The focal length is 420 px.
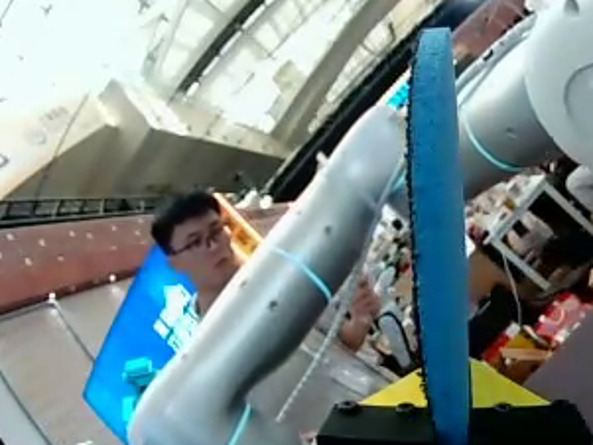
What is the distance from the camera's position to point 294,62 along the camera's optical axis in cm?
691.4

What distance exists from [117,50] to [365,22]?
13.559 feet

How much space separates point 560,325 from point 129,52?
581.7cm

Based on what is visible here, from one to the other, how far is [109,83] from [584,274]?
574.9 centimetres

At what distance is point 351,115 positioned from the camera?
7.43 metres

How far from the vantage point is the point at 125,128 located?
17.515 ft

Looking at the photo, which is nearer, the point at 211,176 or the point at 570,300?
the point at 570,300

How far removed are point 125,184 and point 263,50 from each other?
310.9 cm

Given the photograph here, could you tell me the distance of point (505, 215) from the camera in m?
2.36

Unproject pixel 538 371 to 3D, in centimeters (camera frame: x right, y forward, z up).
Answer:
(52.6, 78.6, -35.4)

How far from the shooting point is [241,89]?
6.81 m

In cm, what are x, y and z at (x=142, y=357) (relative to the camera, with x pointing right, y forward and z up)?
(-64.8, 151.9, -50.9)

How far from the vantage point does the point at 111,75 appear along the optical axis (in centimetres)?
521.6

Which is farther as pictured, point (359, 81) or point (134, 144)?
point (359, 81)

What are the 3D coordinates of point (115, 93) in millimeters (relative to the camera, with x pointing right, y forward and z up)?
(-2619, 5135, 1629)

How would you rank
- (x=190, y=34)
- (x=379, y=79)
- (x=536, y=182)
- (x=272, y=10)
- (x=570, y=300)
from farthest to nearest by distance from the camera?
(x=379, y=79)
(x=272, y=10)
(x=190, y=34)
(x=536, y=182)
(x=570, y=300)

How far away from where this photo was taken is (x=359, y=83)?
7185 mm

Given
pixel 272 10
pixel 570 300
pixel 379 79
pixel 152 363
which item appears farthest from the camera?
pixel 379 79

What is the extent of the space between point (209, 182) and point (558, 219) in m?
5.82

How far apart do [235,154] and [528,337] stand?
19.471 ft

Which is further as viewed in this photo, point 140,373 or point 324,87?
point 324,87

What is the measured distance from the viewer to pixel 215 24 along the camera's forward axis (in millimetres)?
5885

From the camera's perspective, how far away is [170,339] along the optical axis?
1475mm
